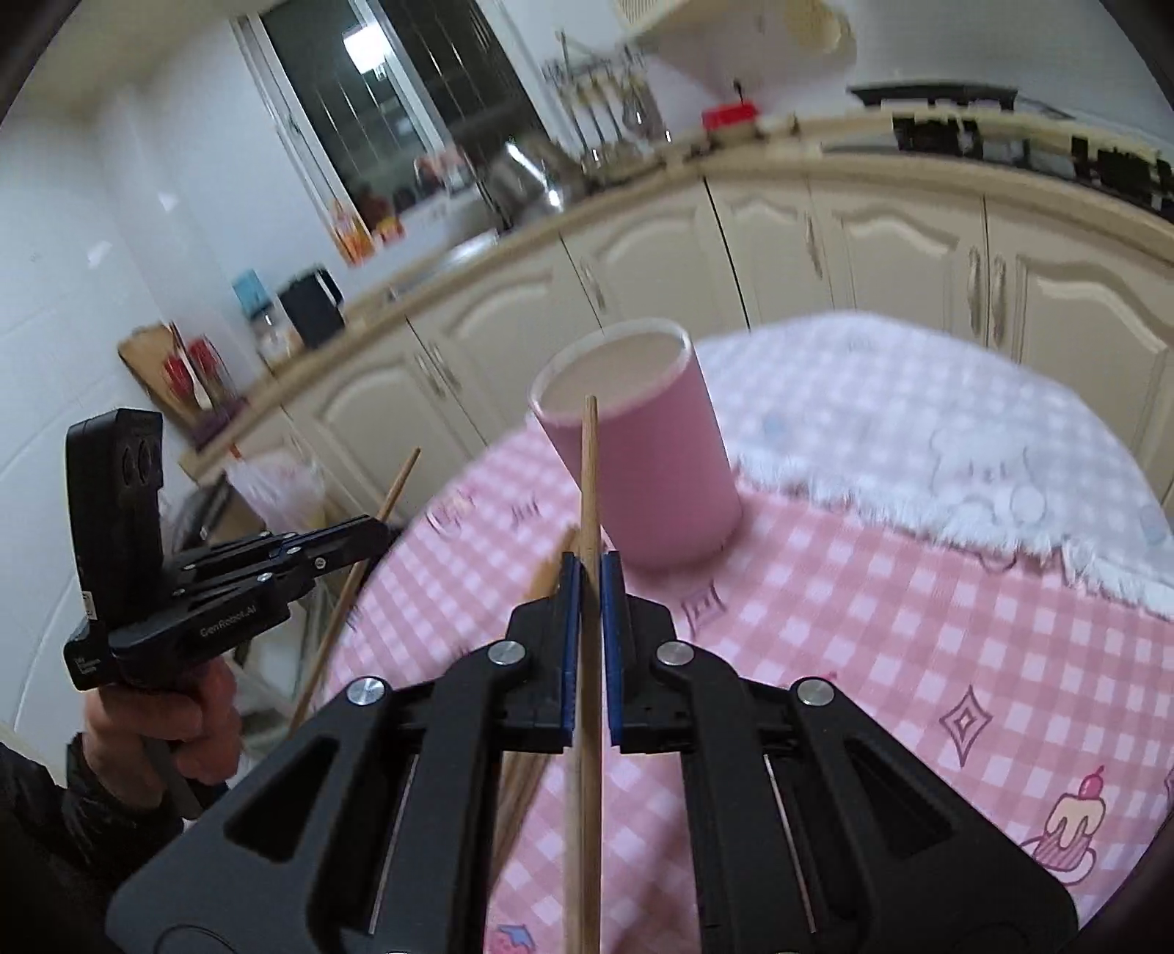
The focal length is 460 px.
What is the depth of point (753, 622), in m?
0.196
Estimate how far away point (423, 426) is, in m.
1.164
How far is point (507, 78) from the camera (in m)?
1.254
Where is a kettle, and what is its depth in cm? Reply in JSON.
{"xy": [312, 299], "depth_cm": 110.7}
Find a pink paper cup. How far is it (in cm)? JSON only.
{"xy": [670, 505], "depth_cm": 21.2}
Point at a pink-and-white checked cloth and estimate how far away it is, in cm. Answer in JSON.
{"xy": [923, 660], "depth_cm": 14.0}
